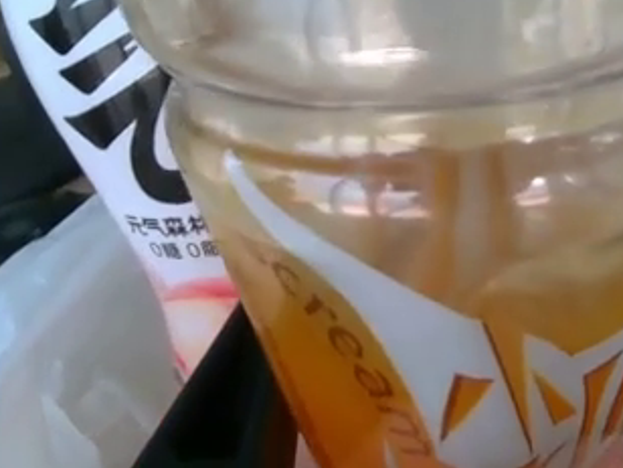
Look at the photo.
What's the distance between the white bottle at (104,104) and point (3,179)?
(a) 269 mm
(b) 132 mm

a

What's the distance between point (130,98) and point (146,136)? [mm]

8 mm

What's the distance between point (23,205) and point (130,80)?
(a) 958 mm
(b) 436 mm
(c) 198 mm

c

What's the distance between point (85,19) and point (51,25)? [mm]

7 mm

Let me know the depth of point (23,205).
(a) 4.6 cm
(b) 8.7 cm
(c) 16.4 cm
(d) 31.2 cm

d

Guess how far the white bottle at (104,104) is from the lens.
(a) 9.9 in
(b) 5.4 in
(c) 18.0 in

b

